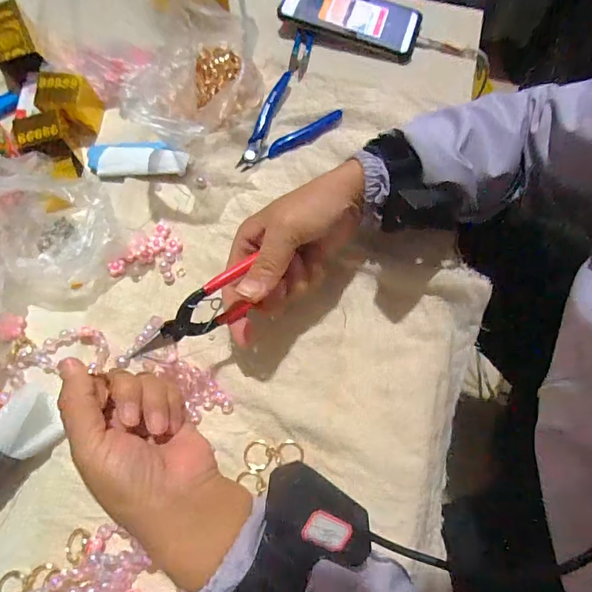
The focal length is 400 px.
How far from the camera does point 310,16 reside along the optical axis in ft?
1.526

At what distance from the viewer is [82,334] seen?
34.6 cm

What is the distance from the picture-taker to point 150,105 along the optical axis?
1.177ft

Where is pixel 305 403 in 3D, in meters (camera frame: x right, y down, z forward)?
(0.009, 0.088, 0.334)

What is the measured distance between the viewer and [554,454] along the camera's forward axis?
0.253 m

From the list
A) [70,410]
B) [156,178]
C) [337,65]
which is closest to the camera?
[70,410]

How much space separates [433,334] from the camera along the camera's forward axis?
354mm

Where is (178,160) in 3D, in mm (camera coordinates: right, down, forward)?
(-114, -134, 398)

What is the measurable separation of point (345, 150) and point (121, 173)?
22.7cm

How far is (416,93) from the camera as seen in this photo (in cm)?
45.1

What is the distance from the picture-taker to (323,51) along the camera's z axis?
1.512 ft

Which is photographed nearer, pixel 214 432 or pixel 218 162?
pixel 214 432

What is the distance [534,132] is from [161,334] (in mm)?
337

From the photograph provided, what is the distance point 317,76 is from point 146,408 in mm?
389

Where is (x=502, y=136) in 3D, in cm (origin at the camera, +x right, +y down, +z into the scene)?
(17.4, -13.5, 33.3)

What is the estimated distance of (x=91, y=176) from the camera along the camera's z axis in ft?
1.354

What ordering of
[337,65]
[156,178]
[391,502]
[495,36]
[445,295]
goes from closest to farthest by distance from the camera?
[391,502] < [445,295] < [156,178] < [337,65] < [495,36]

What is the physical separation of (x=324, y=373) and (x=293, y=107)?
287 millimetres

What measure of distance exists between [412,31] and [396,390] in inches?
16.50

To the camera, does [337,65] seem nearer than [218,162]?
No

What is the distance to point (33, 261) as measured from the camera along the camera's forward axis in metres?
0.361

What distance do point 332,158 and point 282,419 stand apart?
0.261 meters

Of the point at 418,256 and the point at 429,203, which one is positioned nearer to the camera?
the point at 429,203
